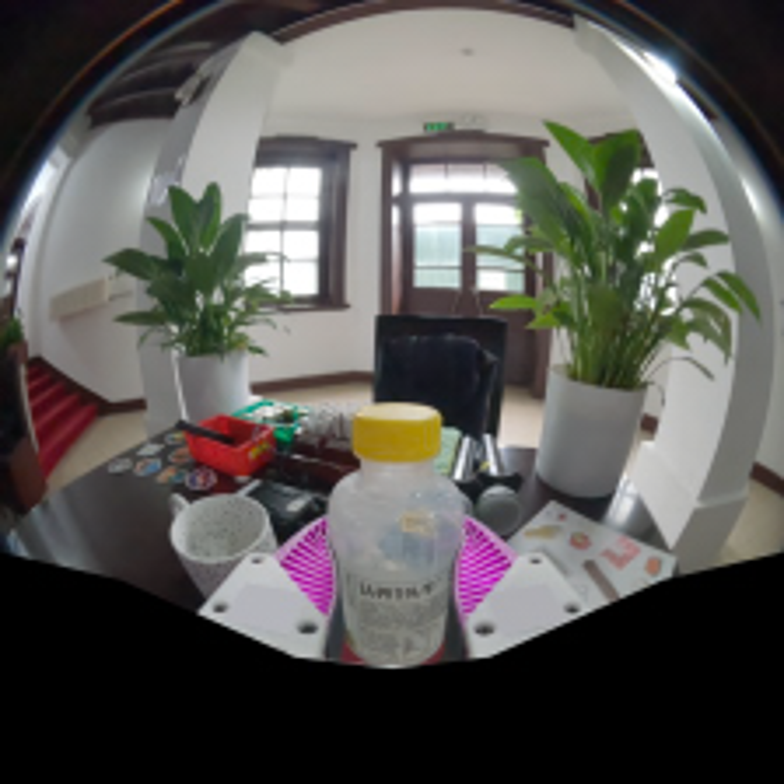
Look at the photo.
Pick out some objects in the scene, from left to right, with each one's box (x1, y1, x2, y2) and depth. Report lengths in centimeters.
potted green plant: [105, 182, 290, 420]; 49.9 cm
round sticker: [133, 458, 161, 476]; 38.7 cm
round sticker: [158, 466, 189, 483]; 38.2 cm
white speckled mug: [168, 494, 276, 595]; 22.9 cm
round sticker: [168, 448, 192, 466]; 43.7 cm
red plastic basket: [186, 416, 276, 476]; 40.0 cm
round sticker: [186, 466, 217, 490]; 39.0 cm
black office chair: [374, 315, 508, 441]; 81.2 cm
sticker sheet: [508, 500, 676, 609]; 22.1 cm

